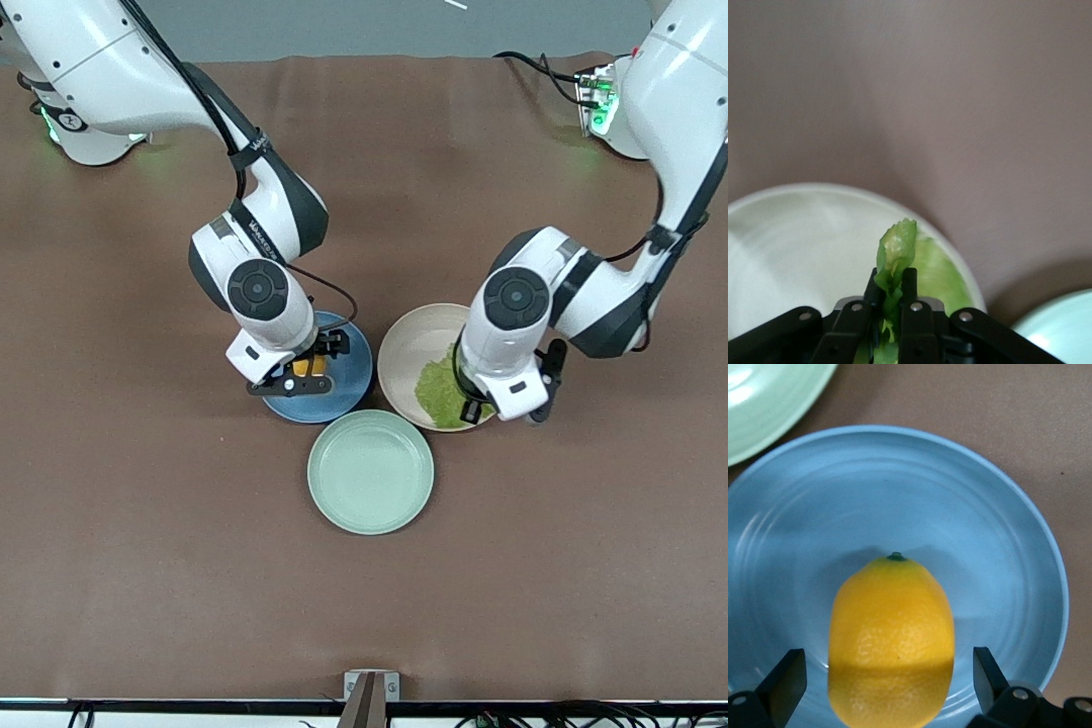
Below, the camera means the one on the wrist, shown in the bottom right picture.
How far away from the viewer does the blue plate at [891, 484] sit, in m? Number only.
0.147

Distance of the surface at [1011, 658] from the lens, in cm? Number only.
16.4

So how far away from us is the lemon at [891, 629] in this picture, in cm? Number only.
11.8

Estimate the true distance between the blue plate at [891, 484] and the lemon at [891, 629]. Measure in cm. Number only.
7.0

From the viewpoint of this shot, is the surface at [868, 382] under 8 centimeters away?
no

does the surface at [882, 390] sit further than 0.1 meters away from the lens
yes

